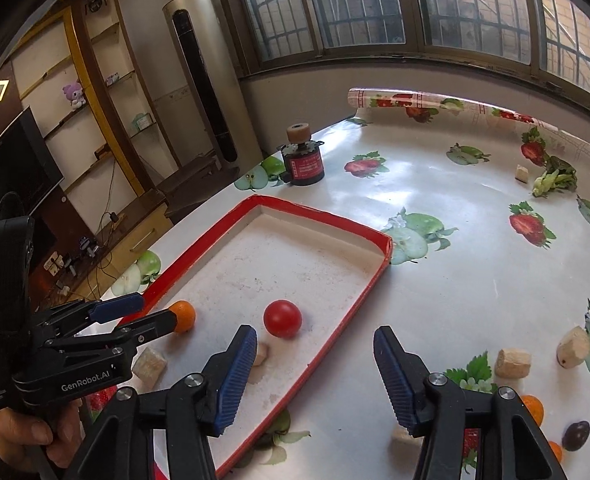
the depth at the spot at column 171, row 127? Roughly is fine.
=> Close to 176 cm.
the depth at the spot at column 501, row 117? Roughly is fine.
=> Close to 30 cm.
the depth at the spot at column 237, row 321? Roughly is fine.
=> Close to 23 cm.
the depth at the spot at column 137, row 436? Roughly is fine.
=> Close to 5 cm.
